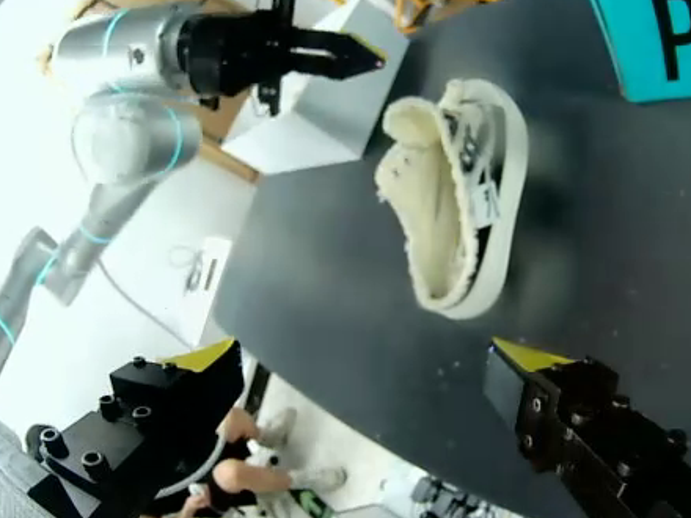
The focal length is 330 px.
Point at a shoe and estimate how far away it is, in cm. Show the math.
Position in the image: (437, 203)
Opposite edges: (377, 186), (517, 206)
Size in pixels = √((517 - 377)² + (206 - 186)²) = 141 px
True size ≈ 13.2 cm
Distance from the camera = focal length · true size / size in pixels = 330 · 13.2 / 141 = 30.9 cm
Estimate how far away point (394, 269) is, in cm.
38.2
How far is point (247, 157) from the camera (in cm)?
72.5
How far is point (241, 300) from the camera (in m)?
0.65
